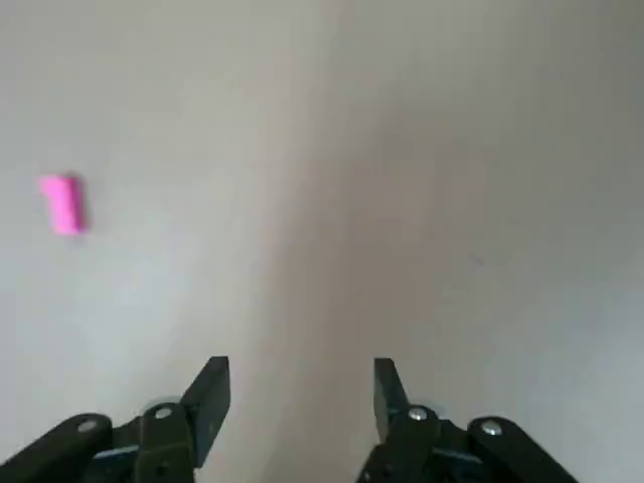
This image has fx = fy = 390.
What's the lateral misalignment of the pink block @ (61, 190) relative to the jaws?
Left 0.168 m
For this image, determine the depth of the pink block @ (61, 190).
0.258 m
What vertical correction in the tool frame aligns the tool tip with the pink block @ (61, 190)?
Up 0.075 m
